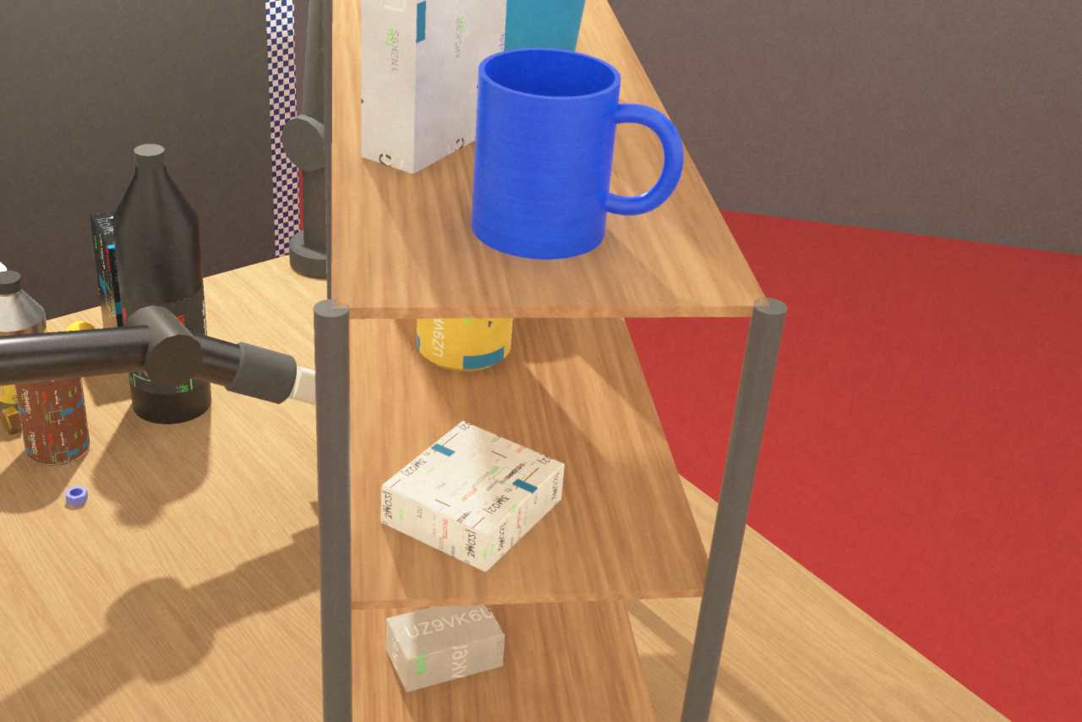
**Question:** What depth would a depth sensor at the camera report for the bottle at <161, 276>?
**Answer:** 1.42 m

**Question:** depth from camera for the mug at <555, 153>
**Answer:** 0.67 m

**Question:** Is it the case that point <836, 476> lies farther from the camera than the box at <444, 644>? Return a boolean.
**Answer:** True

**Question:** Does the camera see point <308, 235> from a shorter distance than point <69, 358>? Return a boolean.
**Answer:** False

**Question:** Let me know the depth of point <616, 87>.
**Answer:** 0.67 m

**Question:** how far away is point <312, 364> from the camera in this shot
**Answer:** 1.64 m

